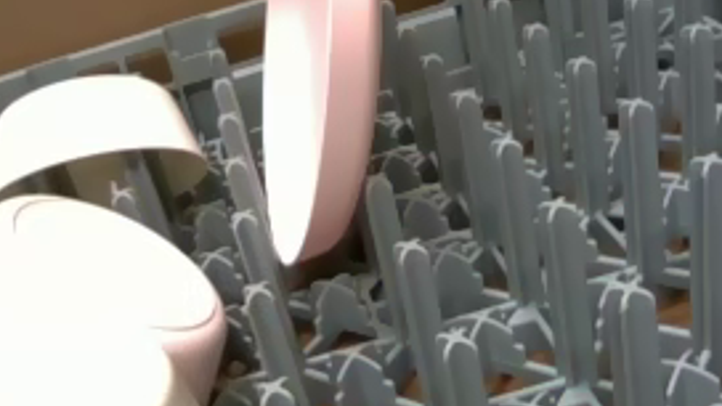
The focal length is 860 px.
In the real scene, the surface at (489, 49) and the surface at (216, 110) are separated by 0.183 m, point to point.
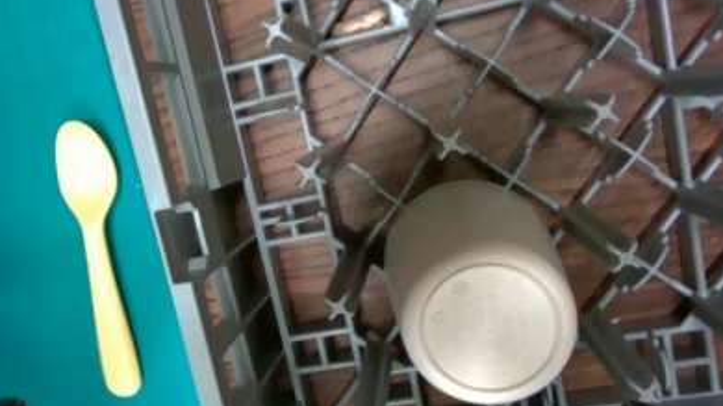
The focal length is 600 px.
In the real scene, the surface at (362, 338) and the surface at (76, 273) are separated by 0.169 m, point to point.
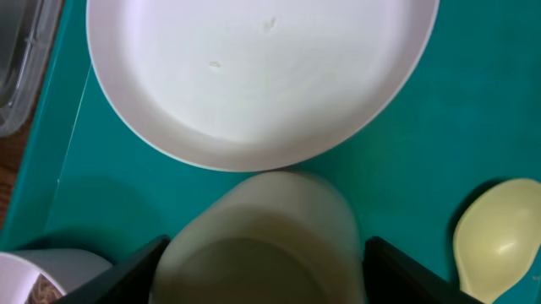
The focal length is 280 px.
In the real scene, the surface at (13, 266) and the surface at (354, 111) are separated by 0.198 m, point to point.
